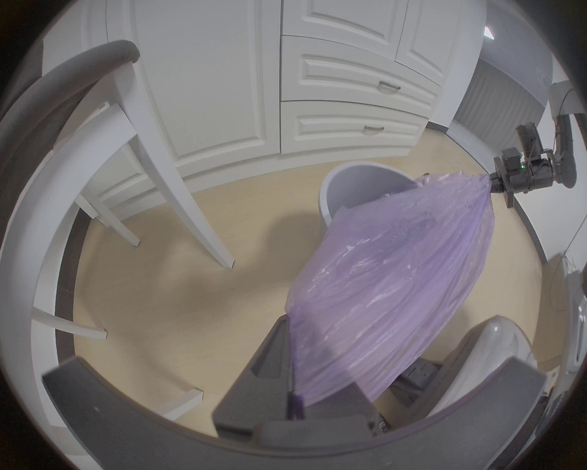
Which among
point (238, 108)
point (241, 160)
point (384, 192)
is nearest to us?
point (384, 192)

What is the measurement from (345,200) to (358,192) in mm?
30

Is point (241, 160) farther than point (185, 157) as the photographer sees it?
Yes

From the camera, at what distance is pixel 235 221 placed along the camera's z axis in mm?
469

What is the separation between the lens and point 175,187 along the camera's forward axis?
167 millimetres

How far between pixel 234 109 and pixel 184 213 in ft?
1.122

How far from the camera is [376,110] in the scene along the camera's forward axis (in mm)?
463

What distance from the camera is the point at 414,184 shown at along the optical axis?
24.2 cm

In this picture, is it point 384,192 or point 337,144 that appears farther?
point 337,144

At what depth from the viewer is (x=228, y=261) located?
36.5 cm

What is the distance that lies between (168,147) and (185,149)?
0.051 meters

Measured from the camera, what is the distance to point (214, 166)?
471 millimetres

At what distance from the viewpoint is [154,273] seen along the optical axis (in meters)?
0.363

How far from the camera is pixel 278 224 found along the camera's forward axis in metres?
0.470

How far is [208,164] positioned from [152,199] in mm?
266

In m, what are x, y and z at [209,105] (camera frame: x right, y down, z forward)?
(-0.218, -0.339, 0.309)

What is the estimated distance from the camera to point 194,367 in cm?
25.7

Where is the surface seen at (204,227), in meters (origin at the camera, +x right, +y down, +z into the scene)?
(-0.153, -0.014, 0.250)

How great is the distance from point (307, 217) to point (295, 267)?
0.170 meters

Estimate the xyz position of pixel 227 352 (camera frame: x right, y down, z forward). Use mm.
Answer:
(-146, 261, 286)

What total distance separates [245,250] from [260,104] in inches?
16.20

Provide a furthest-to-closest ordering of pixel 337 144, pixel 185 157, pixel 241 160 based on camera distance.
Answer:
pixel 337 144
pixel 241 160
pixel 185 157

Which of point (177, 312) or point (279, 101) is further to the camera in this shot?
point (279, 101)
